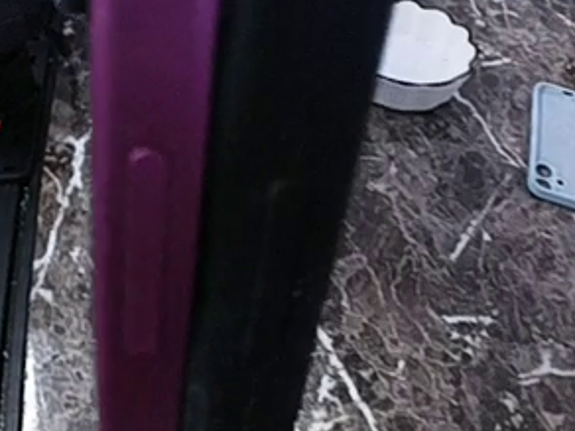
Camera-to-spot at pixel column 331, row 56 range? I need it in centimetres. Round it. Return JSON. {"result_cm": 4}
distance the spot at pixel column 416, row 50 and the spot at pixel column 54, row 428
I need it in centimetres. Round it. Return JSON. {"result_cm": 48}
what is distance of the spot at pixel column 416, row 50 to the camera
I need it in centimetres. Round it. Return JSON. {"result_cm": 65}
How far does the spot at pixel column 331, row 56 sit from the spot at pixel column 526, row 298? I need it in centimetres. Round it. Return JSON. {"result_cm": 50}
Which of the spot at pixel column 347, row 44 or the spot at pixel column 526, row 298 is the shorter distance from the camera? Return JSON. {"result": "spot at pixel column 347, row 44"}
